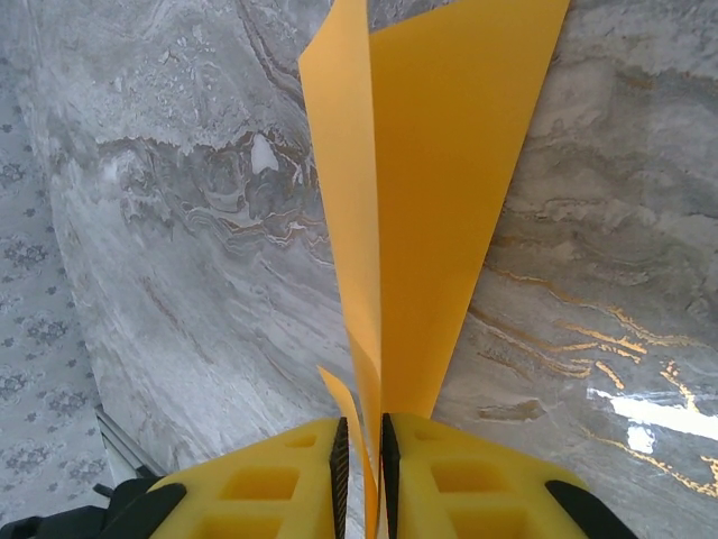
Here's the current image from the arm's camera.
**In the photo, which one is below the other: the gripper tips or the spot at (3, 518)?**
the spot at (3, 518)

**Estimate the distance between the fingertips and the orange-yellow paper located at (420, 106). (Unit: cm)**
9.1 centimetres

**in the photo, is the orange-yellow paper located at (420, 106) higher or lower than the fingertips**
higher

